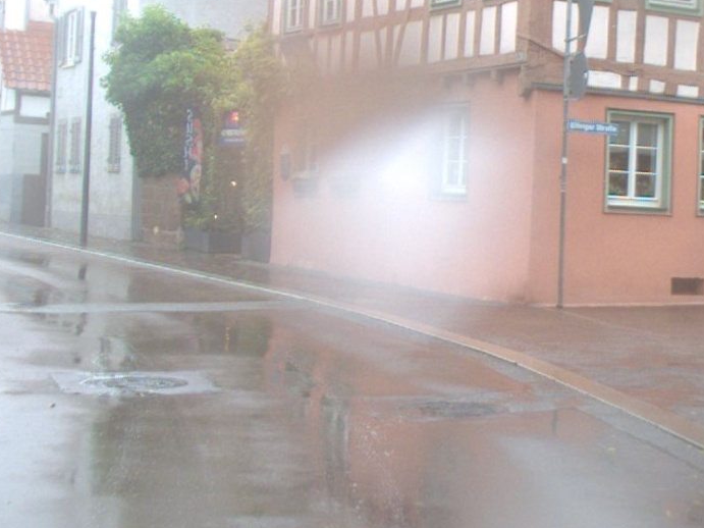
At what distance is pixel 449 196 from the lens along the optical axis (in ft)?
76.5

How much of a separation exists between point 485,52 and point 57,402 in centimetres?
1135

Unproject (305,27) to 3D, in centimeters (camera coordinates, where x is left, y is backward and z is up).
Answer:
(78, -2785, 379)

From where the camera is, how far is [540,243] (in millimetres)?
21203

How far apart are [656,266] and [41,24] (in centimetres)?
3148

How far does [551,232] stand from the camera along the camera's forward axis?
2121cm

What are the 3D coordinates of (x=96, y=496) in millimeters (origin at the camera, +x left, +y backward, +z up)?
(1252, -8438, -1095)

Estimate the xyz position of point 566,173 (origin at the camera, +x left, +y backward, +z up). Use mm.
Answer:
(-2770, -21152, 1105)

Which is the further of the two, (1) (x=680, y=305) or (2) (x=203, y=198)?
(2) (x=203, y=198)

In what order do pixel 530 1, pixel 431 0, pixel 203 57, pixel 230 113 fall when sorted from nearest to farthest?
1. pixel 530 1
2. pixel 431 0
3. pixel 230 113
4. pixel 203 57

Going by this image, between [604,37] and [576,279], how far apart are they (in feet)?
10.2

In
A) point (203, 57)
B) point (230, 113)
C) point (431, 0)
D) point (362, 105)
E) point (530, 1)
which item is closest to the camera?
point (530, 1)

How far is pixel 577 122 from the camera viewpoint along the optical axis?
20.9 meters

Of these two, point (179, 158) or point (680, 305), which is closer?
point (680, 305)

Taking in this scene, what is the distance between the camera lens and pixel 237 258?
30.4 m

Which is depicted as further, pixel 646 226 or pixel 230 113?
pixel 230 113

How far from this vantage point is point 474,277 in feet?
74.1

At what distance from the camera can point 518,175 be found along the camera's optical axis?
2156 centimetres

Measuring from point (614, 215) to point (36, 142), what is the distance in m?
28.7

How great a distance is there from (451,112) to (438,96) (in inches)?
11.7

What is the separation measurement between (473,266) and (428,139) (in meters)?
2.24

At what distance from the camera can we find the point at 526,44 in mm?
21235

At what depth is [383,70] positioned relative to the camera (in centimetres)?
2499
